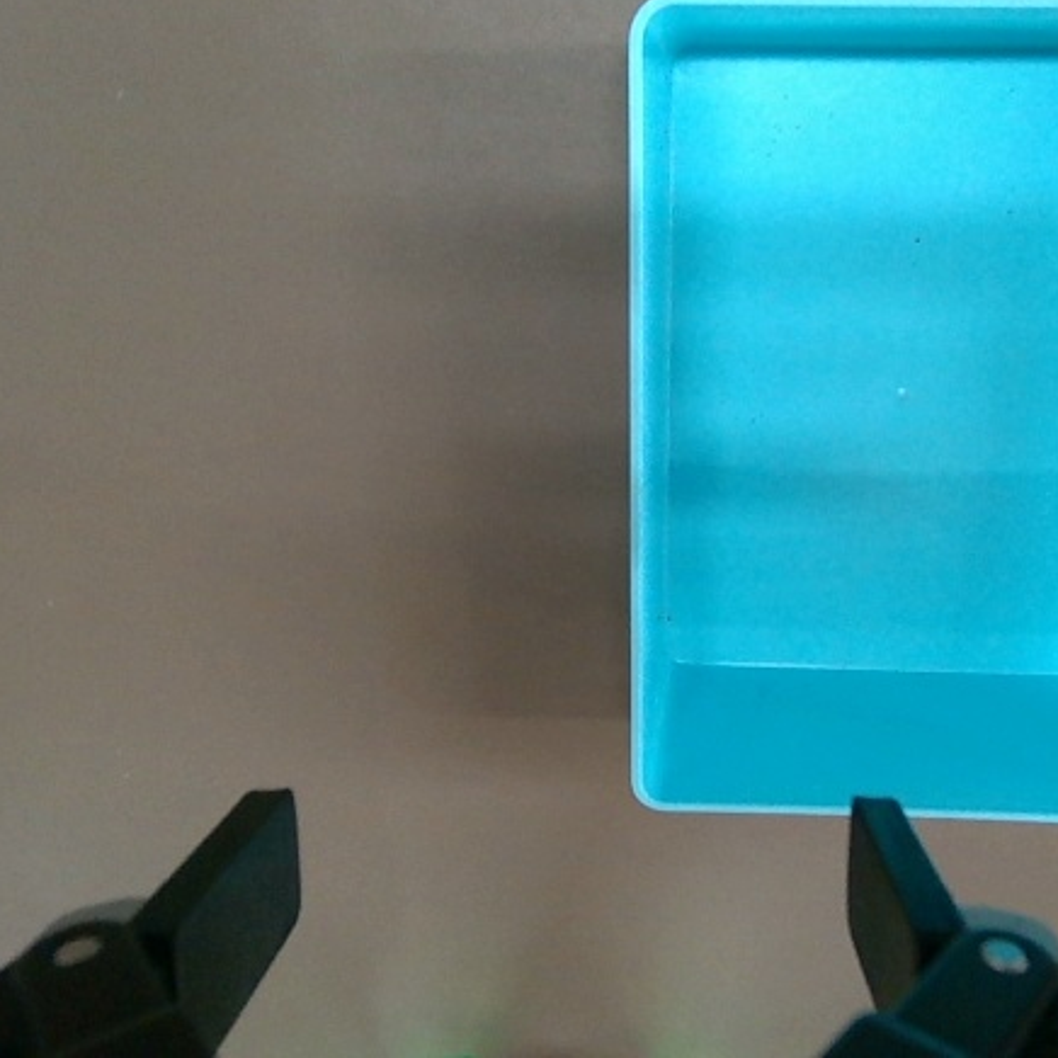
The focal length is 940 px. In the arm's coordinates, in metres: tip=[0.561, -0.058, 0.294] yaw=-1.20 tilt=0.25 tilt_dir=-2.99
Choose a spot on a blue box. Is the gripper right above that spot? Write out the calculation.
Blue box: at (991, 263)
Spot straight below the gripper: (637, 458)
Error right in the picture ≈ 0.150 m
Error up in the picture ≈ 0.058 m
Picture right, in the arm's axes = (cos(yaw), sin(yaw)) = (cos(-1.20), sin(-1.20)) = (0.362, -0.932)
Picture up, in the arm's axes = (-sin(yaw), cos(yaw)) = (0.932, 0.362)
Move = error right · picture right + error up · picture up = 0.150 · (0.362, -0.932) + 0.058 · (0.932, 0.362) = (0.108, -0.119) m
Goal = tip + move = (0.561, -0.058) + (0.108, -0.119) = (0.669, -0.177) m
Length of the move = √(0.108² + (-0.119)²) = 0.161 m
Lined up (within 0.02 m)? 0.161 ≥ 0.02, so no
